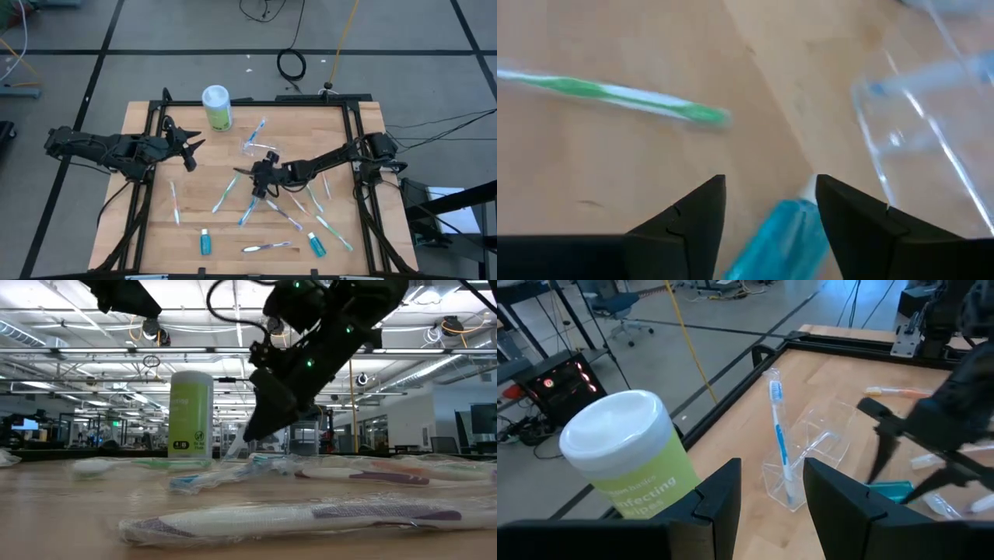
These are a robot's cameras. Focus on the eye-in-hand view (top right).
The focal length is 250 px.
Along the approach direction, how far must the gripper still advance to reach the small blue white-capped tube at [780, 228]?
~1.6 cm.

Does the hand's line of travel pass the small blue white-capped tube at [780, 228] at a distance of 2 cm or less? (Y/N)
N.

